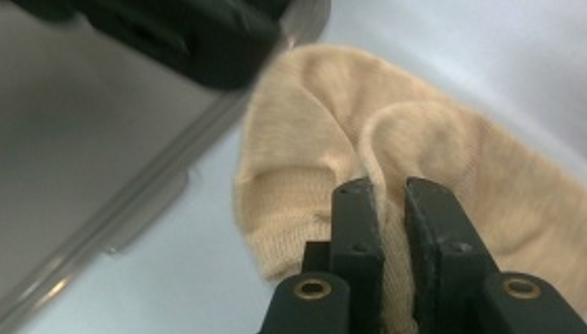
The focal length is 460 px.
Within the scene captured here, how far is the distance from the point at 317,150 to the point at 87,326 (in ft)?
0.413

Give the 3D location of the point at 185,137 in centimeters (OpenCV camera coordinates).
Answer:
(-4.2, -1.1, 18.8)

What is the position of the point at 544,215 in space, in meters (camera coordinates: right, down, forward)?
(0.057, 0.011, 0.097)

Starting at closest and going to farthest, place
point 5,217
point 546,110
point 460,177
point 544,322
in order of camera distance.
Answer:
point 544,322, point 460,177, point 546,110, point 5,217

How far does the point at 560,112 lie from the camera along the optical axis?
0.144 m

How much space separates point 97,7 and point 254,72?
37mm

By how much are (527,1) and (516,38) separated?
0.017 m

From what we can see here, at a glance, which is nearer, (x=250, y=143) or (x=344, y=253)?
(x=344, y=253)

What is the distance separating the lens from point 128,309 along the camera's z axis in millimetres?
170

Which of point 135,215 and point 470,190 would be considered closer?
point 470,190

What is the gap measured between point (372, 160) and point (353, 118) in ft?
0.040

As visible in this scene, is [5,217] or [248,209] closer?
[248,209]

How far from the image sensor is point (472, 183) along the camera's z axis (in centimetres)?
10.1

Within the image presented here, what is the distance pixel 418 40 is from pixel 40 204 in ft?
0.544

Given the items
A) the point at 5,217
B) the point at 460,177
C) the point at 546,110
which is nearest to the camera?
the point at 460,177

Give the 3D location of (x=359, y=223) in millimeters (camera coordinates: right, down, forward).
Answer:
(12, 10, 80)

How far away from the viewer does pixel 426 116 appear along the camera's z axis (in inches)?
3.64

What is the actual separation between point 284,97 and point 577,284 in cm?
7.6

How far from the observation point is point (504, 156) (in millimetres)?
102

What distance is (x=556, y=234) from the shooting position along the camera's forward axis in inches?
3.75

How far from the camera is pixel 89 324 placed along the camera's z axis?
174 mm

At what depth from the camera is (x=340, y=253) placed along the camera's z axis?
0.073 meters

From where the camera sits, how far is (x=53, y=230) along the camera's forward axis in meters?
0.192
